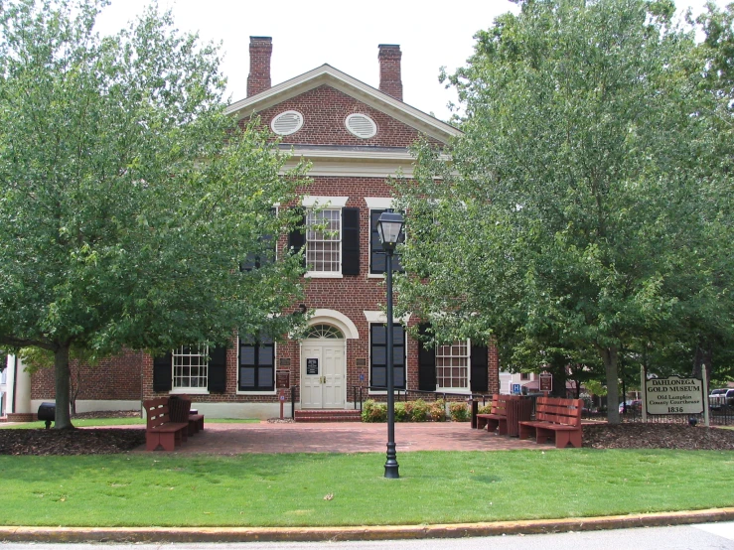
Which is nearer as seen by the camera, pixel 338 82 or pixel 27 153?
pixel 27 153

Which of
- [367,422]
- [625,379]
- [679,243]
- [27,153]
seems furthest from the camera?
[625,379]

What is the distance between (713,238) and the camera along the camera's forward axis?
1478 centimetres

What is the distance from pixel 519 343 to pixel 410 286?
3772 millimetres

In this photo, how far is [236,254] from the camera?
1441 cm

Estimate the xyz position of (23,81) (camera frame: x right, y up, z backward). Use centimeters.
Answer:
(-569, 320, -1281)

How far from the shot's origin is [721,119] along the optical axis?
21609 millimetres

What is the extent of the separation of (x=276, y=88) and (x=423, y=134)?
15.7 ft

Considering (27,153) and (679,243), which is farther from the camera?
(679,243)

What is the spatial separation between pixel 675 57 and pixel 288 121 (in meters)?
11.8

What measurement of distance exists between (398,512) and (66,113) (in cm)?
869

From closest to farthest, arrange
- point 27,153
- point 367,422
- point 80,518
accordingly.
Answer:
point 80,518, point 27,153, point 367,422

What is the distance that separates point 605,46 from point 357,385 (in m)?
12.2

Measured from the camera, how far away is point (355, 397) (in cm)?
2312

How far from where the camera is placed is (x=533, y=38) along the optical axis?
54.0 feet

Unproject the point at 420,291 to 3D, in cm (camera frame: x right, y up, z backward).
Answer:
(119, -36, -1711)

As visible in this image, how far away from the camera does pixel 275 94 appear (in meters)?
23.8

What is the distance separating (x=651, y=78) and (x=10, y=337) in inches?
527

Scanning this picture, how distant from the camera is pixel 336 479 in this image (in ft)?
34.4

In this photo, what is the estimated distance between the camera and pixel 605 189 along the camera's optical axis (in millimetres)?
15172

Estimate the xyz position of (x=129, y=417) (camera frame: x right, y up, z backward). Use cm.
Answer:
(-711, -427, -2317)

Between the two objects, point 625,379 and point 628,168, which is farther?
point 625,379

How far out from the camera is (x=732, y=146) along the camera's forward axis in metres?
20.1
